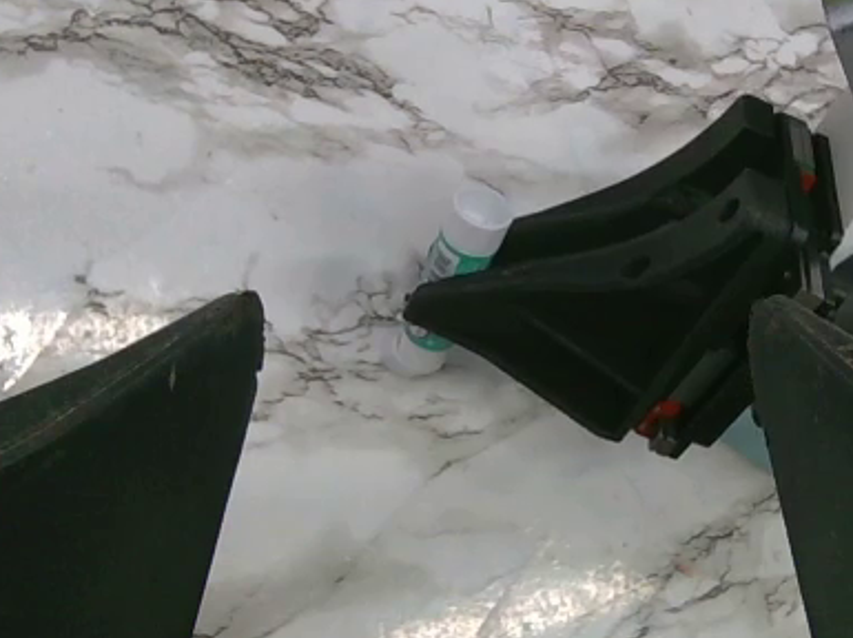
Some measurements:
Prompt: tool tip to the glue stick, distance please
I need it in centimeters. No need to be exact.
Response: 12 centimeters

